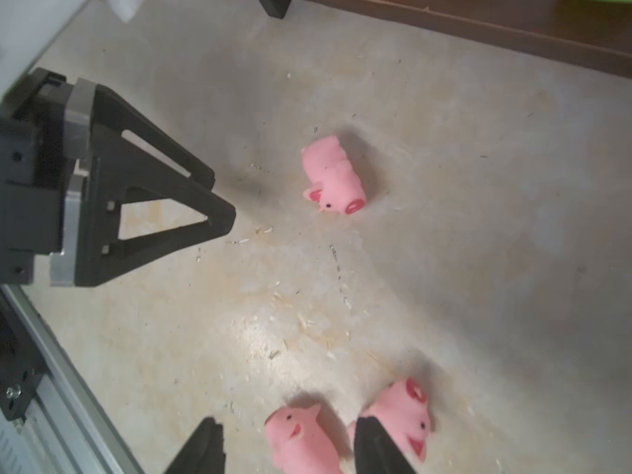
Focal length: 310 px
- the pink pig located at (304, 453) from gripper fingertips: 3.6 inches
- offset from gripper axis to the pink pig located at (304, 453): 0.1 inches right, 3.3 inches down
